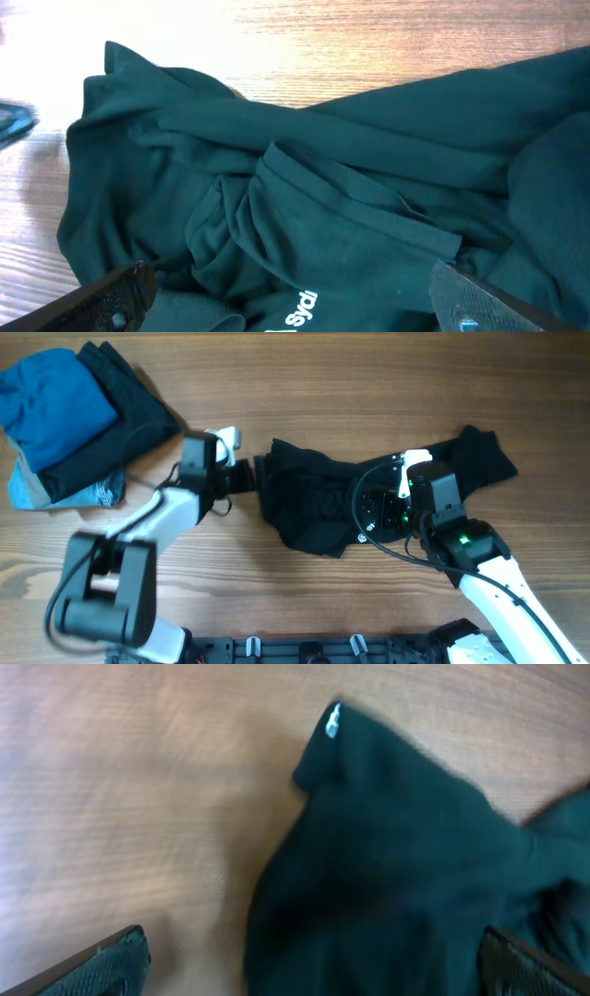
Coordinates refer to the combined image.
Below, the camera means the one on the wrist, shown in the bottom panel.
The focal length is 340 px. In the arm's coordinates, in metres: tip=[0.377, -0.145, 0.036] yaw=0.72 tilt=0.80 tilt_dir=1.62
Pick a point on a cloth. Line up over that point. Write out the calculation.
Cloth: at (400, 863)
Where the gripper would land: (253, 922)
Gap right in the image ≈ 0.052 m
Gap up in the image ≈ 0.023 m
Image right, in the arm's axes = (cos(yaw), sin(yaw)) = (cos(0.72), sin(0.72)) = (0.752, 0.659)
Image up, in the arm's axes = (-sin(yaw), cos(yaw)) = (-0.659, 0.752)
Move = gap right × image right + gap up × image up = 0.052 × (0.752, 0.659) + 0.023 × (-0.659, 0.752) = (0.024, 0.052) m
Target = tip + move = (0.377, -0.145) + (0.024, 0.052) = (0.401, -0.093) m
Length of the move = √(0.024² + 0.052²) = 0.057 m
Lined up already (within 0.02 m)? 0.057 ≥ 0.02, so no
